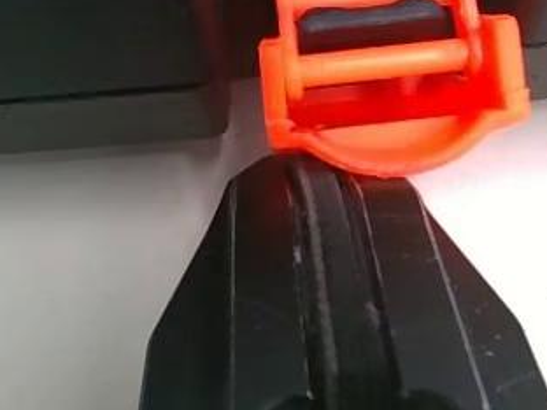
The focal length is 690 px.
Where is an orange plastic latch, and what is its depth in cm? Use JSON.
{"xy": [393, 79], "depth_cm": 7.4}
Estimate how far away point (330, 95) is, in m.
0.074
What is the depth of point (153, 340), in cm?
6.1
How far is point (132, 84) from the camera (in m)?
0.079
